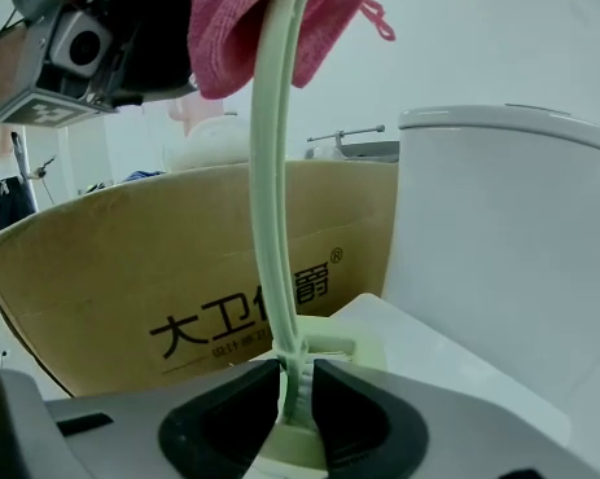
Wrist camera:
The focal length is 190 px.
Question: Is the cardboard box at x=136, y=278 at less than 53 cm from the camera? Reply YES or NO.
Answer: YES

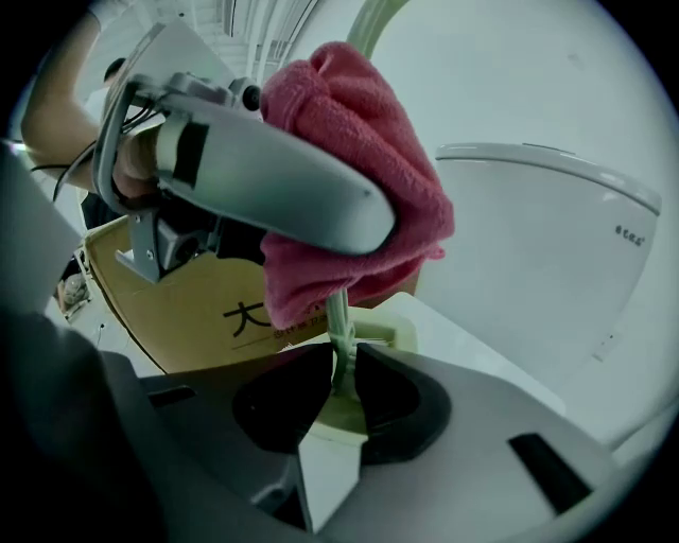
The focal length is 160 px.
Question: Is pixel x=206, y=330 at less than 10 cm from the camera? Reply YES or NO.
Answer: NO

